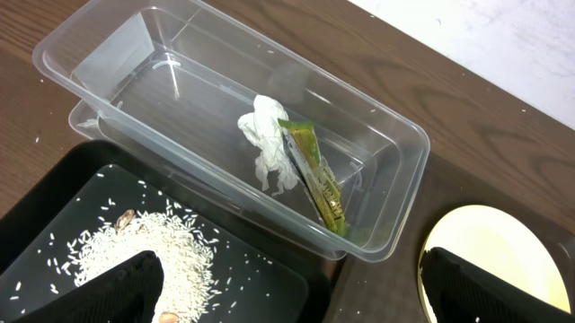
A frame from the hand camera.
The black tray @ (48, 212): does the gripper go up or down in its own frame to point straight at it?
down

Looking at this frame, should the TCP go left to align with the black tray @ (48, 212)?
yes

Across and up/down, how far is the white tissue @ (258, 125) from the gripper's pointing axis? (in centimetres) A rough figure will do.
left 3 centimetres, down 3 centimetres

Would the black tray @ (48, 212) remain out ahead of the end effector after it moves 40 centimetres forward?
no

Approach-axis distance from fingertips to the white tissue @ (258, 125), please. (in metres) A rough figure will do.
0.23 metres

